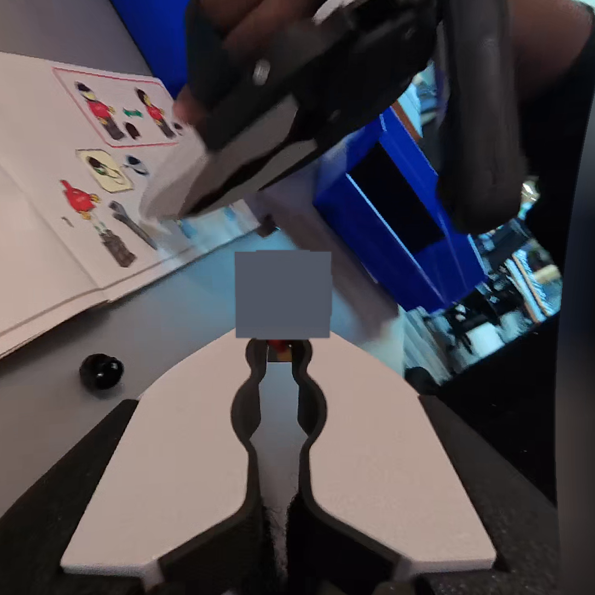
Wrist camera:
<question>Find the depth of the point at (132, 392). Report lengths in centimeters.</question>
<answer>17.5</answer>
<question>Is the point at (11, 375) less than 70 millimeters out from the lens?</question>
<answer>no</answer>
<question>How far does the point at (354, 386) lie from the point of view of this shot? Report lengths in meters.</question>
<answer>0.097</answer>
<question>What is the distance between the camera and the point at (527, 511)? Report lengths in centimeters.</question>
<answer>6.8</answer>
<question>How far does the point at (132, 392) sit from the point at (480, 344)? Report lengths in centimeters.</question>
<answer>467.5</answer>
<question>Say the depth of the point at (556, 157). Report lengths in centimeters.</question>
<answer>32.9</answer>
